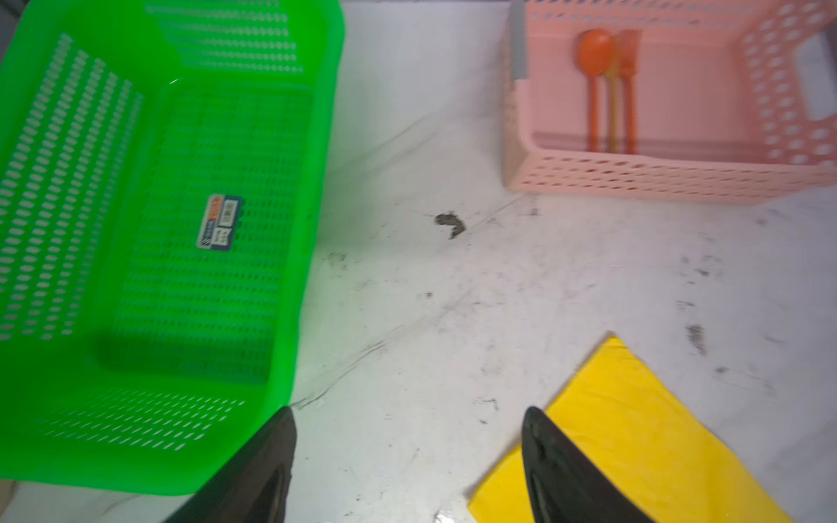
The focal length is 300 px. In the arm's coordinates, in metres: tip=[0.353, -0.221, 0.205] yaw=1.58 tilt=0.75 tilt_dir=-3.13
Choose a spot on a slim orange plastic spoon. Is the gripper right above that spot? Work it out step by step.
Slim orange plastic spoon: at (597, 46)
Spot straight below the gripper: (407, 375)
Error right in the image ≈ 0.209 m
Error up in the image ≈ 0.320 m
Image right, in the arm's axes = (cos(yaw), sin(yaw)) = (cos(1.58), sin(1.58)) = (-0.009, 1.000)
Image up, in the arm's axes = (-sin(yaw), cos(yaw)) = (-1.000, -0.009)
Move = error right · image right + error up · image up = 0.209 · (-0.009, 1.000) + 0.320 · (-1.000, -0.009) = (-0.322, 0.206) m
Target = tip + move = (0.353, -0.221) + (-0.322, 0.206) = (0.031, -0.015) m
Length of the move = √((-0.322)² + 0.206²) = 0.382 m
Lined up (within 0.02 m)? 0.382 ≥ 0.02, so no
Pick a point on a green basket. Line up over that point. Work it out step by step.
Green basket: at (167, 102)
Spot straight below the gripper: (407, 375)
Error right in the image ≈ -0.271 m
Error up in the image ≈ 0.274 m
Image right, in the arm's axes = (cos(yaw), sin(yaw)) = (cos(1.58), sin(1.58)) = (-0.009, 1.000)
Image up, in the arm's axes = (-sin(yaw), cos(yaw)) = (-1.000, -0.009)
Move = error right · image right + error up · image up = -0.271 · (-0.009, 1.000) + 0.274 · (-1.000, -0.009) = (-0.272, -0.273) m
Target = tip + move = (0.353, -0.221) + (-0.272, -0.273) = (0.081, -0.494) m
Length of the move = √((-0.272)² + (-0.273)²) = 0.385 m
Lined up before moving (within 0.02 m)? 0.385 ≥ 0.02, so no
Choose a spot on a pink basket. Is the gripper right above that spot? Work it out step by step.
Pink basket: at (730, 144)
Spot straight below the gripper: (407, 375)
Error right in the image ≈ 0.353 m
Error up in the image ≈ 0.221 m
Image right, in the arm's axes = (cos(yaw), sin(yaw)) = (cos(1.58), sin(1.58)) = (-0.009, 1.000)
Image up, in the arm's axes = (-sin(yaw), cos(yaw)) = (-1.000, -0.009)
Move = error right · image right + error up · image up = 0.353 · (-0.009, 1.000) + 0.221 · (-1.000, -0.009) = (-0.224, 0.351) m
Target = tip + move = (0.353, -0.221) + (-0.224, 0.351) = (0.129, 0.130) m
Length of the move = √((-0.224)² + 0.351²) = 0.416 m
Lined up (within 0.02 m)? 0.416 ≥ 0.02, so no
